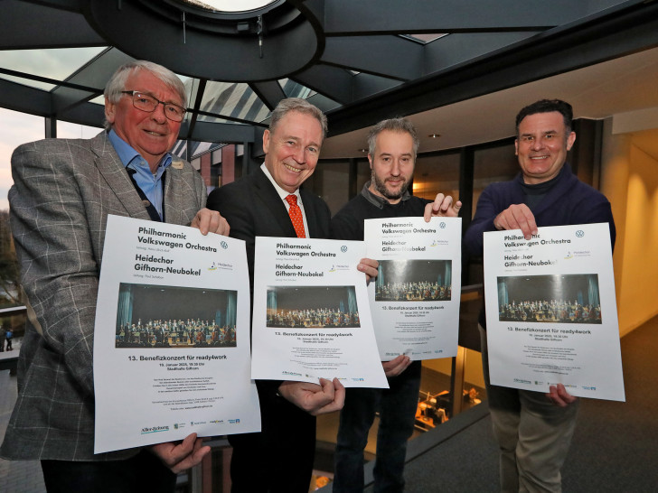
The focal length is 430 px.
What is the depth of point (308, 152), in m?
1.18
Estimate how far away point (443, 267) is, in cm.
117.8
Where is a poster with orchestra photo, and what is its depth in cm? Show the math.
Location: (552, 311)
Edge pixels: (536, 234), (572, 395)
Size in pixels = √((572 - 536)² + (395 - 234)²) = 165 px
Actual size ≈ 41.1 cm
Distance from the camera = focal length × actual size / size in pixels = 430 × 41.1 / 165 = 107.1 cm
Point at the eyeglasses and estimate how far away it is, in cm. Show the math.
Location: (153, 104)
Edge pixels: (121, 92), (183, 116)
Size in pixels = √((183 - 121)² + (116 - 92)²) = 66 px
Actual size ≈ 15.1 cm
Distance from the camera = focal length × actual size / size in pixels = 430 × 15.1 / 66 = 98.4 cm
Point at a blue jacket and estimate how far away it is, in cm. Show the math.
Location: (545, 212)
Edge pixels: (473, 218), (606, 199)
Size in pixels = √((606 - 473)² + (218 - 199)²) = 134 px
Actual size ≈ 37.8 cm
Distance from the camera = focal length × actual size / size in pixels = 430 × 37.8 / 134 = 121.3 cm
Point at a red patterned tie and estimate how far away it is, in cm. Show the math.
Location: (296, 216)
Edge pixels: (290, 195), (302, 237)
Size in pixels = √((302 - 290)² + (237 - 195)²) = 44 px
Actual size ≈ 12.3 cm
Distance from the camera = focal length × actual size / size in pixels = 430 × 12.3 / 44 = 120.2 cm
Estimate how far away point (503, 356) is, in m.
1.12
